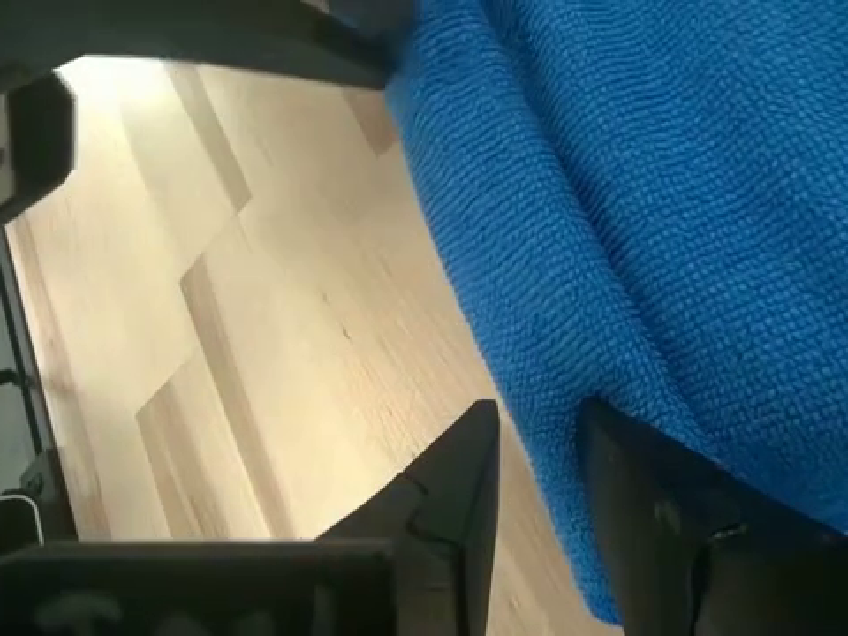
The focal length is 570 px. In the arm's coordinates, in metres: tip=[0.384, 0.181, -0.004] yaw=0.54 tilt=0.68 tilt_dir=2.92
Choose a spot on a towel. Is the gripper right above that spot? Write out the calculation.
Towel: pixel (539, 453)
Where the gripper would land: (537, 416)
Error right in the picture ≈ -0.001 m
Error up in the picture ≈ -0.007 m
Picture right, in the arm's axes = (cos(yaw), sin(yaw)) = (cos(0.54), sin(0.54)) = (0.858, 0.514)
Picture up, in the arm's axes = (-sin(yaw), cos(yaw)) = (-0.514, 0.858)
Move = error right × picture right + error up × picture up = -0.001 × (0.858, 0.514) + (-0.007) × (-0.514, 0.858) = (0.003, -0.007) m
Goal = tip + move = (0.384, 0.181) + (0.003, -0.007) = (0.387, 0.174) m
Distance to move = √(0.003² + (-0.007)²) = 0.008 m
Lined up (within 0.02 m)? 0.008 < 0.02, so yes
